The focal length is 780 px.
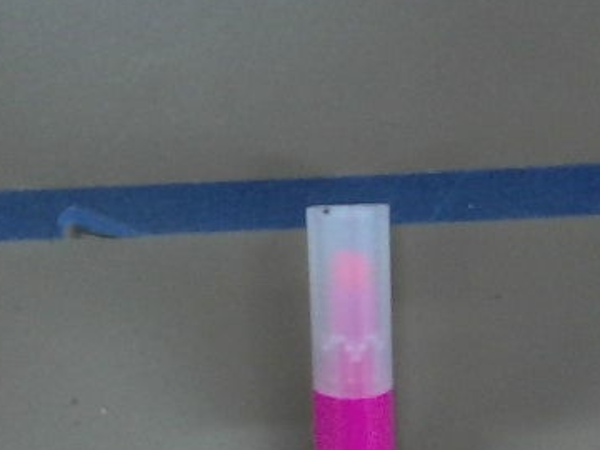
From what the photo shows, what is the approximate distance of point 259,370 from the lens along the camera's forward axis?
0.155m

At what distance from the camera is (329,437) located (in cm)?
14.0

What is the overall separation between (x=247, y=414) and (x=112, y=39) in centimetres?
7.9

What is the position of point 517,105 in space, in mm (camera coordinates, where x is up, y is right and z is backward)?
(23, 42, -153)

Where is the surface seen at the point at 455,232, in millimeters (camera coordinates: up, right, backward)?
(-2, 31, -154)

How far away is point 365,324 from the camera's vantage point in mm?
140

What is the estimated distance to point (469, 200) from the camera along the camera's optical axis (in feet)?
0.505

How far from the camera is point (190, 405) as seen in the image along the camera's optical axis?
0.156 m

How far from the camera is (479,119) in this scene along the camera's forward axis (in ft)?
0.504

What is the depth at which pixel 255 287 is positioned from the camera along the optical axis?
0.508ft

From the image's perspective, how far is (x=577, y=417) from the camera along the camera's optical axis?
154 mm

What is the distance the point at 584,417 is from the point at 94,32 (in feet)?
0.407

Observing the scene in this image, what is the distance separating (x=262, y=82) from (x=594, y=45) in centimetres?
6.5

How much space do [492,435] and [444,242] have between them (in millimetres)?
40

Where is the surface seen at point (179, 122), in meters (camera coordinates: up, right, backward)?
(0.020, -0.024, -0.155)

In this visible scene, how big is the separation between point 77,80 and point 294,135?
44 mm

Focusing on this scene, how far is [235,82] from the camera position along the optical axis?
0.154 m

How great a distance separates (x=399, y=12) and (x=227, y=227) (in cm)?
5.4
